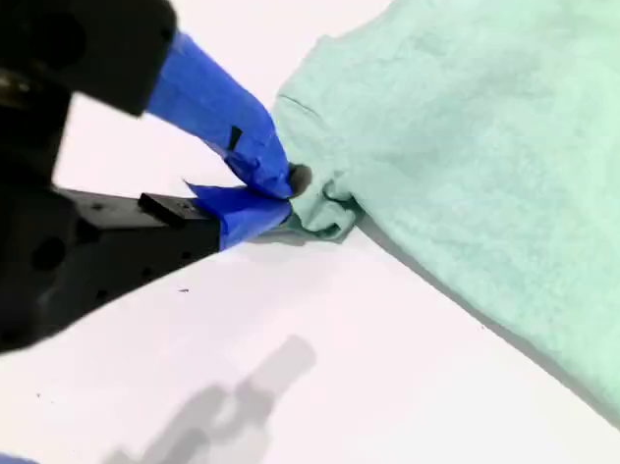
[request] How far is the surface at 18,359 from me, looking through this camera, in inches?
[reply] 8.9 in
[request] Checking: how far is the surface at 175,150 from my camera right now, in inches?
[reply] 11.3 in
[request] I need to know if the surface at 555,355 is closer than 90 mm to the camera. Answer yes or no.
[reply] No
